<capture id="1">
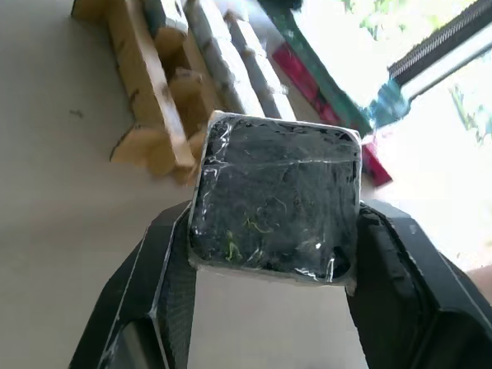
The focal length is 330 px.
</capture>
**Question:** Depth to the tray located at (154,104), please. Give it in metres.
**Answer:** 0.226 metres

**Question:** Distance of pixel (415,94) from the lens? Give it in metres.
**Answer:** 0.765 metres

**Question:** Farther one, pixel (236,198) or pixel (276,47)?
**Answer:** Pixel (276,47)

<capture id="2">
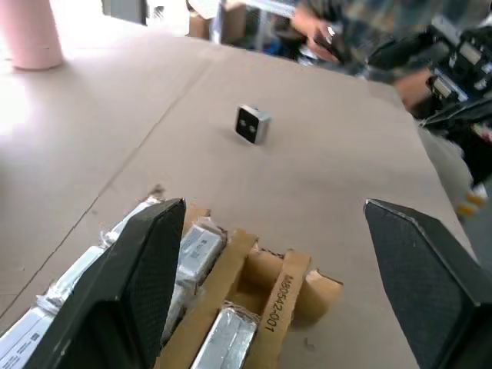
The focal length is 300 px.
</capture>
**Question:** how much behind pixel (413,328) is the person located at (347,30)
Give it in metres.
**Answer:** 0.905 metres

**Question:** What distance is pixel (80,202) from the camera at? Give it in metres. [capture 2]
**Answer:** 0.284 metres

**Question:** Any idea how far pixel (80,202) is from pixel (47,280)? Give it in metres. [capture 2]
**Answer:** 0.083 metres

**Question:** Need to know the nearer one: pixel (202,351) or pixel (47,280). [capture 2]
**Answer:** Pixel (202,351)

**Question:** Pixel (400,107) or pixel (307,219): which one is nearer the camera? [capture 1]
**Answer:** Pixel (307,219)

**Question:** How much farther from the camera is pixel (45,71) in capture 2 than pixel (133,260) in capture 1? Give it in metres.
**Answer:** 0.383 metres

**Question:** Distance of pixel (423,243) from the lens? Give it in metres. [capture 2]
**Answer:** 0.070 metres

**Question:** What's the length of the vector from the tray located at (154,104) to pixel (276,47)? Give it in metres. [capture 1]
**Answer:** 0.302 metres

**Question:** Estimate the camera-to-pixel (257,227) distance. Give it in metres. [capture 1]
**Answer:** 0.083 metres

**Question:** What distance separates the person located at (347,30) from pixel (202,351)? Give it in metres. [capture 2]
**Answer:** 1.069 metres

